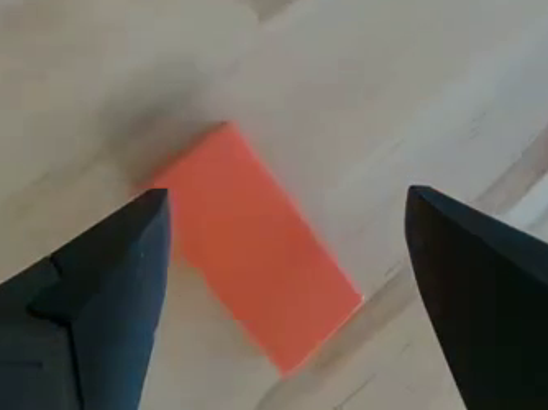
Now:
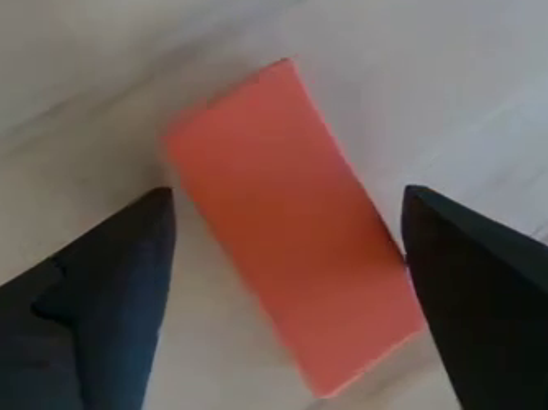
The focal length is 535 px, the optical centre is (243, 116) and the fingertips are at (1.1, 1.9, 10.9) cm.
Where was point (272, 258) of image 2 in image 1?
[238, 276]
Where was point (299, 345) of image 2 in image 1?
[264, 337]
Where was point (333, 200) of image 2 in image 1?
[279, 226]
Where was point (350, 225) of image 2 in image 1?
[294, 244]
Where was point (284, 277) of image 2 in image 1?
[249, 289]
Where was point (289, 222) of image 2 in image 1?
[248, 247]
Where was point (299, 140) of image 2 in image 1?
[246, 185]
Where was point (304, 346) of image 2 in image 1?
[268, 337]
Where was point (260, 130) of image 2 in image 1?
[214, 181]
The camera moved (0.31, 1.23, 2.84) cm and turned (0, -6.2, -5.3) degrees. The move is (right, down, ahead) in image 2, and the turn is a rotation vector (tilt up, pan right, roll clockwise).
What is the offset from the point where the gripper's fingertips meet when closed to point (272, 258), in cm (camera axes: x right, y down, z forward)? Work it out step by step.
Same point in image 1: (238, 276)
Lens distortion: small
With the camera's turn undone = (238, 276) rotated by (0, 6.2, 5.3) degrees = (281, 278)
Disparity in y = 278 - 258 = 20 px
Pixels from centre = 278 - 116 = 162 px
Depth = (focal length * move down - pixels from centre * move ahead) / disparity = (535 * 1.23 - 162 * 2.84) / 20 = (658.05 - 460.08) / 20 = 197.97 / 20 = 9.9 cm
Right of the camera = (x - centre x) * depth / focal length = (272 - 243) * 9.9 / 535 = 0.5 cm
Down from the camera = (y - centre y) * depth / focal length = (258 - 116) * 9.9 / 535 = 2.6 cm
Offset = (right, down, depth) - fingertips = (0.5, 2.6, 9.9) - (1.1, 1.9, 10.9) = (-0.6, 0.7, -1.0) cm
Would closing now pinch that exact spot? yes
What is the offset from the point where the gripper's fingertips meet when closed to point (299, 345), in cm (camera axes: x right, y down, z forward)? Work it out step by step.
Same point in image 1: (264, 337)
Lens distortion: small
With the camera's turn undone = (264, 337) rotated by (0, 6.2, 5.3) degrees = (302, 342)
Disparity in x = 302 - 299 = 3 px, too small to triangulate
Depth ≈ 9.9 cm
Right of the camera = (x - centre x) * depth / focal length = (299 - 243) * 9.9 / 535 = 1.0 cm
Down from the camera = (y - centre y) * depth / focal length = (345 - 116) * 9.9 / 535 = 4.2 cm
Offset = (right, down, depth) - fingertips = (1.0, 4.2, 9.9) - (1.1, 1.9, 10.9) = (-0.1, 2.3, -1.0) cm
Would closing now pinch that exact spot? no
